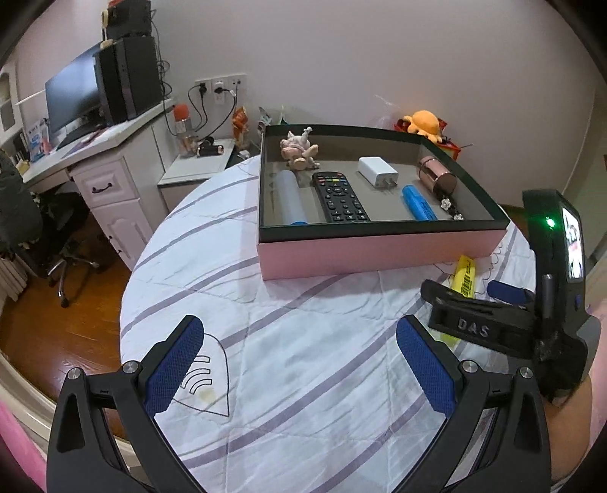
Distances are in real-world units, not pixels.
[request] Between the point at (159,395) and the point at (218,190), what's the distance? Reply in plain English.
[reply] A string stretched from the point at (159,395) to the point at (218,190) would measure 26.8 cm.
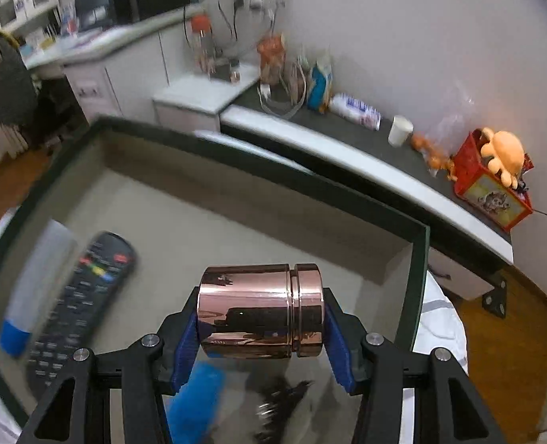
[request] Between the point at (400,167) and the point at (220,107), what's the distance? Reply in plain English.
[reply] A string stretched from the point at (400,167) to the point at (220,107) would measure 60.5 cm.
